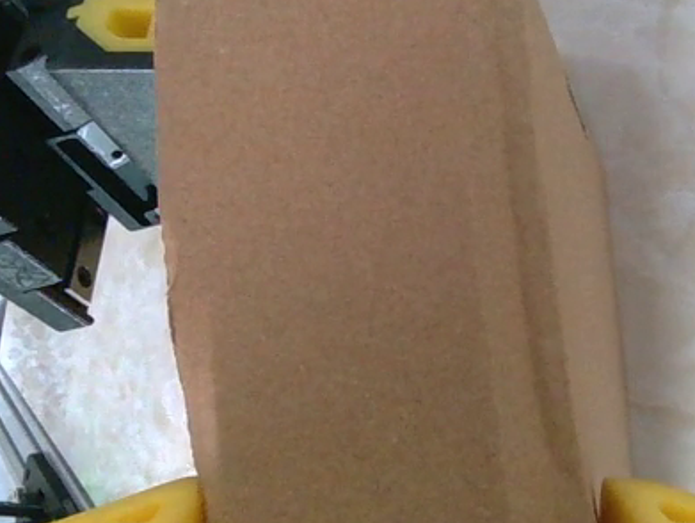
Could you figure out which of the surface at (x=27, y=274) and the surface at (x=521, y=121) is farther away?
The surface at (x=27, y=274).
Let me know the depth of the surface at (x=388, y=182). Measure in cm. No need to be exact. Write numbers in words.
Eight centimetres.
the depth at the surface at (x=249, y=203)? Measure in cm. No need to be exact. Write numbers in words.
Nine centimetres.
How much distance separates the camera from the surface at (x=303, y=459)? Measure in cm. No need to be exact. Write numbers in words.
Eight centimetres.
I'd like the distance from the camera to the surface at (x=512, y=509). Measure in cm. No need to be exact. Write numbers in words.
Eight centimetres.
What distance is the surface at (x=52, y=109) from the camera at? Measure in cm. No need to be exact. Write numbers in words.
Seventeen centimetres.
